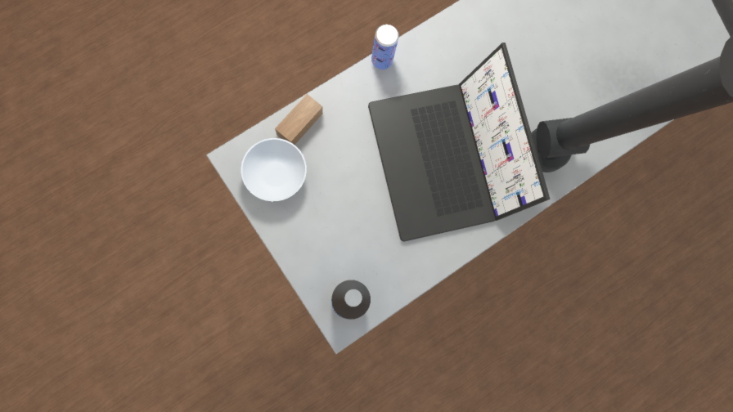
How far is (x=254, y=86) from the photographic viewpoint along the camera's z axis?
238.4 centimetres

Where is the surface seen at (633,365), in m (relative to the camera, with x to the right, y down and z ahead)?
(1.022, 0.612, 2.276)

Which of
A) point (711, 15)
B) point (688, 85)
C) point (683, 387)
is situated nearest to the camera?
point (688, 85)

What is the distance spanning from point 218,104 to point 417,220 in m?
1.295

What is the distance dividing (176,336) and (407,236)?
1224 millimetres

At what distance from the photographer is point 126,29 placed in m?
2.393

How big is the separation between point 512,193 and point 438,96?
0.306 metres

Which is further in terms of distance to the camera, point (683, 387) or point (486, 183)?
point (683, 387)

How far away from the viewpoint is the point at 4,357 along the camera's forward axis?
2.143 meters

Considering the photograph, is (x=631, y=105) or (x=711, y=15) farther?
(x=711, y=15)

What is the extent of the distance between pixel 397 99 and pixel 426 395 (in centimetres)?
125.3

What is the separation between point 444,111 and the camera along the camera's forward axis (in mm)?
1417

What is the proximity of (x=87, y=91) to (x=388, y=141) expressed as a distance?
1.514 meters

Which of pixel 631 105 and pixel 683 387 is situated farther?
pixel 683 387

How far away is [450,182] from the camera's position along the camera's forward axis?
4.547 feet

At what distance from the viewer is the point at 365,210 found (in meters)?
1.375

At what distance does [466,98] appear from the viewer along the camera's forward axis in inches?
55.43

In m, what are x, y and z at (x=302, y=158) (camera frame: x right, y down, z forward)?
(-0.145, -0.108, 1.342)

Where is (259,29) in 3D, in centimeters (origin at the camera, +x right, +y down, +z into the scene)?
(-43.6, -72.3, 242.8)

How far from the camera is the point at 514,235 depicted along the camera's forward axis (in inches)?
92.09

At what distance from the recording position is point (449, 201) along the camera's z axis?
1379 mm

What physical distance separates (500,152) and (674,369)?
1.512 metres

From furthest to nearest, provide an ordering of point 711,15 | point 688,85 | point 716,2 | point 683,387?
point 683,387 > point 711,15 > point 688,85 > point 716,2
